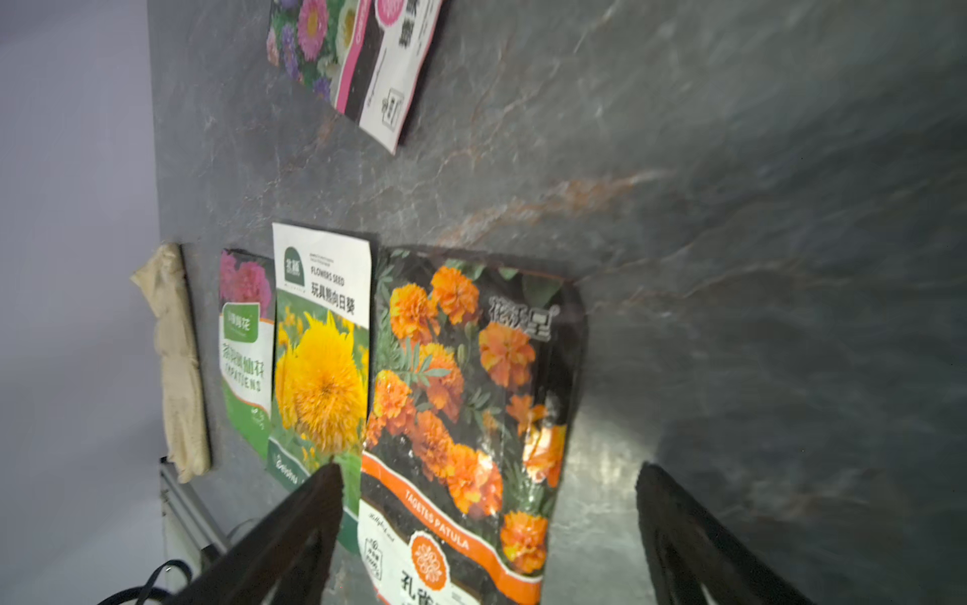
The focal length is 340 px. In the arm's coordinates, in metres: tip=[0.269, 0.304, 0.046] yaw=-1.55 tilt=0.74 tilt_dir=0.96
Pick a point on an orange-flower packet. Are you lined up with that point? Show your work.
Orange-flower packet: at (478, 347)
Where the gripper would land if lowered vertically: (533, 449)
Gap right in the image: about -0.024 m
Gap up in the image: about 0.030 m
Image right, in the arm's axes = (cos(yaw), sin(yaw)) = (cos(-1.55), sin(-1.55)) = (0.021, -1.000)
Image up, in the arm's axes = (-sin(yaw), cos(yaw)) = (1.000, 0.021)
Move = gap right * image right + gap up * image up = -0.024 * (0.021, -1.000) + 0.030 * (1.000, 0.021) = (0.029, 0.025) m
Goal = tip + move = (0.269, 0.304) + (0.029, 0.025) = (0.298, 0.329) m
Distance to move = sqrt(0.029^2 + 0.025^2) = 0.038 m
Lined up (within 0.02 m)? 0.038 >= 0.02, so no
